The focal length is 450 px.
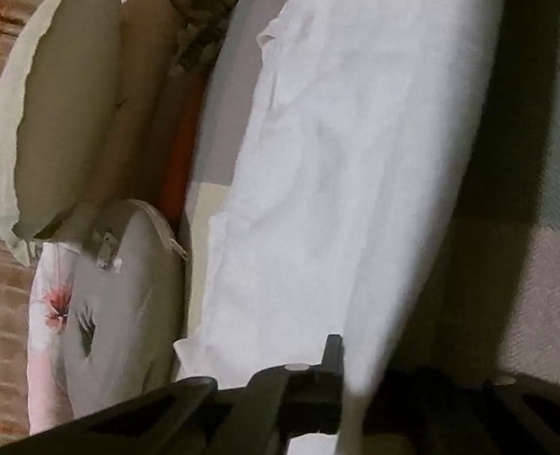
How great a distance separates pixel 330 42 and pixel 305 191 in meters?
0.08

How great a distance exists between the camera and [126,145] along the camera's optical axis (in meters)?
0.63

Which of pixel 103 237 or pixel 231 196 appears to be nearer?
pixel 231 196

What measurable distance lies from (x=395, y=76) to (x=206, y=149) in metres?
0.34

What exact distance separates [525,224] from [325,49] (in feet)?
0.51

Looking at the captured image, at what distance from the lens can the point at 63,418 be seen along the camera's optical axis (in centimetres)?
64.4

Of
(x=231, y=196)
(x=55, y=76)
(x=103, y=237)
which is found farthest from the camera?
(x=103, y=237)

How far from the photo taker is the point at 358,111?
17.9 cm

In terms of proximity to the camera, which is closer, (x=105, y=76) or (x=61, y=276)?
(x=105, y=76)

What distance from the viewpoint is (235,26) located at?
0.52m

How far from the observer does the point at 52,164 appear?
494 millimetres

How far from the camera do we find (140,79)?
62.3cm

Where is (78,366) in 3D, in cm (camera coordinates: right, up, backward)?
(-26.2, -17.2, -51.5)

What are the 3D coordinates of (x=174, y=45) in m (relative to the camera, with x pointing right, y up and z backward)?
(-0.171, 0.279, -0.647)

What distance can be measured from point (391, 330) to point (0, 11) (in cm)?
266.7

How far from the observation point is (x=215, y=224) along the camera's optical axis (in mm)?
346

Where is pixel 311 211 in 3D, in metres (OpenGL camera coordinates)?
(0.014, 0.007, -0.199)

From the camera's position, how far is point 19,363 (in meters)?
2.13

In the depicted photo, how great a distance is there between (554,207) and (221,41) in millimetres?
534

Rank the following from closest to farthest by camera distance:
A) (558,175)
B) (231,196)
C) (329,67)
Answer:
(558,175) → (329,67) → (231,196)

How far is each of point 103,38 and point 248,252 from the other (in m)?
0.44

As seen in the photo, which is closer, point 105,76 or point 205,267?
point 205,267

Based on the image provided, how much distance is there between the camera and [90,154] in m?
0.58
